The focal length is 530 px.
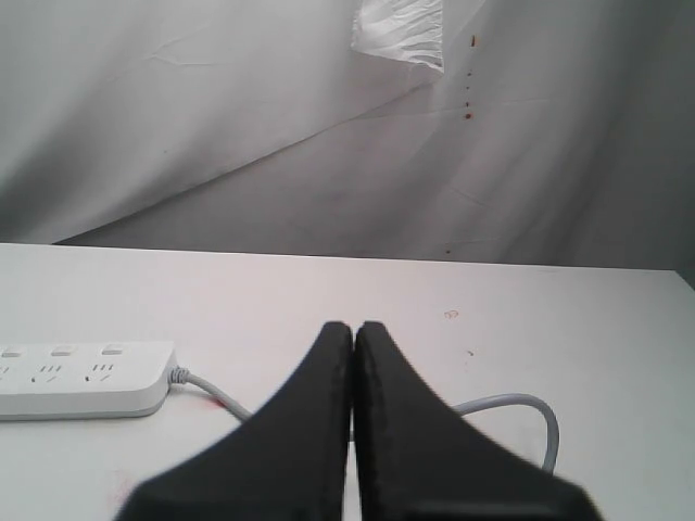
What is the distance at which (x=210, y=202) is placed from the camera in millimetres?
983

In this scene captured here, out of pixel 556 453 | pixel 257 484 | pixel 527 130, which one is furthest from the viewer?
pixel 527 130

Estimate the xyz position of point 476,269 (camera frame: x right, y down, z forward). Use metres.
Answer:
(0.163, 0.040, 0.673)

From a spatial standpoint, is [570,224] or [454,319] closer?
[454,319]

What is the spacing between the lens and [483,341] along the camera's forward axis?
1.742ft

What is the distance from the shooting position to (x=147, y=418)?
1.415 feet

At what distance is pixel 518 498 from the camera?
5.3 cm

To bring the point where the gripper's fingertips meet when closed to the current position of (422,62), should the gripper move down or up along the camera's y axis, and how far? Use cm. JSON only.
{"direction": "up", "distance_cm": 29.3}

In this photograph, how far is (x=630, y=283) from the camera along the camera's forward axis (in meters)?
0.648

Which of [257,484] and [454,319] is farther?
[454,319]

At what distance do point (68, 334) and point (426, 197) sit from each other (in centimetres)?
60.5

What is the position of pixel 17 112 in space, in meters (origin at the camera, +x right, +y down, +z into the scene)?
(-0.565, -0.216, 0.929)

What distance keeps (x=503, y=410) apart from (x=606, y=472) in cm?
8.6

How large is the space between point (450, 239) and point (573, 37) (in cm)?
37.7

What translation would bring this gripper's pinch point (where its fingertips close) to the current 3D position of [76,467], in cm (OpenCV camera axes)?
(-19.4, 13.0, 26.5)

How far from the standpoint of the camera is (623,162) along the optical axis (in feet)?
2.928

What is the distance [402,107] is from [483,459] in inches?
33.84

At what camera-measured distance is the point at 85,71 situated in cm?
89.7

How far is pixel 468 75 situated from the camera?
0.857 metres

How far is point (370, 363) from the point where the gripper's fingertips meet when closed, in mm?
28

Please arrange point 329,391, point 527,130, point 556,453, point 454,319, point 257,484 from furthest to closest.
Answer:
point 527,130
point 454,319
point 556,453
point 329,391
point 257,484

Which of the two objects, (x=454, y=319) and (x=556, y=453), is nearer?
(x=556, y=453)

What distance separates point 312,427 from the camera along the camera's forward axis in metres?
0.073

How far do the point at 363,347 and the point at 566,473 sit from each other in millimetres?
356

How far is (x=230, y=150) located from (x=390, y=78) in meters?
0.301

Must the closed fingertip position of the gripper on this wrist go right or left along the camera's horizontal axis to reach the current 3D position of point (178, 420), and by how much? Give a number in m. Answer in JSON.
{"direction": "left", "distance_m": 0.136}

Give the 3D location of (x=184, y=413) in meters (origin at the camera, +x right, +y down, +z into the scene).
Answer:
(-0.132, 0.142, 0.438)
